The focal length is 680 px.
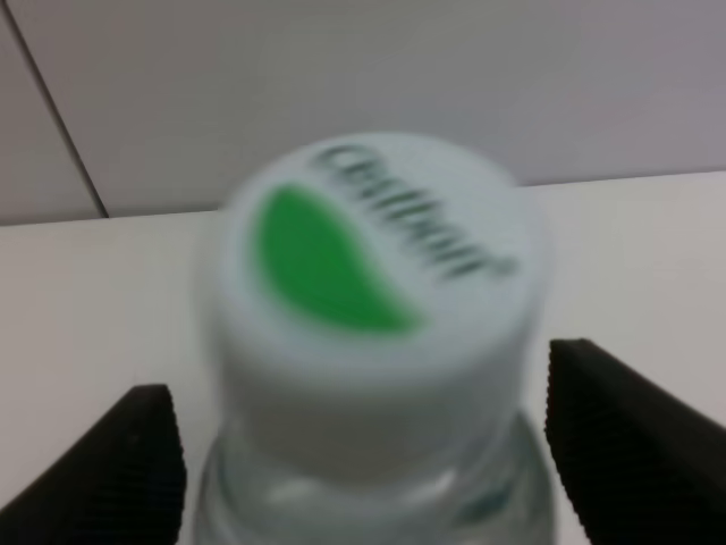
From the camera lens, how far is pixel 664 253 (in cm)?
28.7

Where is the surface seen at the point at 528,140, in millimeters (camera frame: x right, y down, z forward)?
(76, -61, 308)

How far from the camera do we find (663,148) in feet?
1.020

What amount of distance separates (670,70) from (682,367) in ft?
0.396

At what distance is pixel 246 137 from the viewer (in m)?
0.300

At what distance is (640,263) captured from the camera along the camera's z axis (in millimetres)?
283

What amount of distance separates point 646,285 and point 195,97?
0.647ft

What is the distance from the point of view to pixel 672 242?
0.292m

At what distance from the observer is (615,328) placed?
0.260 metres

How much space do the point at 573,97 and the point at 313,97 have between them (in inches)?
4.27

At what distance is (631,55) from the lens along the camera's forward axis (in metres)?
0.274

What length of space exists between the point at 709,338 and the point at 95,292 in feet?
0.786

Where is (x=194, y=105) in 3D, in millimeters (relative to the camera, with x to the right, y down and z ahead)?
(-68, -71, 285)

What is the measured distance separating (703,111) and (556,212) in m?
0.075

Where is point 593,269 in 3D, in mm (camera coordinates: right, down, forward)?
(96, -3, 281)

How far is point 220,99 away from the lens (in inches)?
11.13

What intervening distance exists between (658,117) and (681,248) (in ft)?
0.190

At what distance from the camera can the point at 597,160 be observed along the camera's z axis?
31.5 cm
